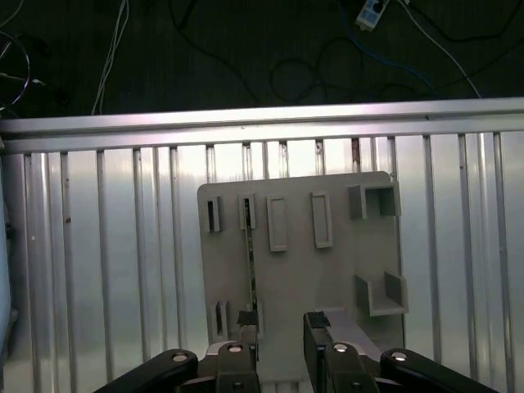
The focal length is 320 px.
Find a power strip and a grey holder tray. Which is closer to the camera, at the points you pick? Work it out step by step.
Power strip: at (368, 18), depth ≈ 118.6 cm
Grey holder tray: at (324, 229), depth ≈ 33.5 cm
Comparison: 33.5 < 118.6
Closer: grey holder tray
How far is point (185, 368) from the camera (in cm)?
9.9
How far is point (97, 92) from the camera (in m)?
1.180
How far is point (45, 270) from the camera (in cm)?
34.7
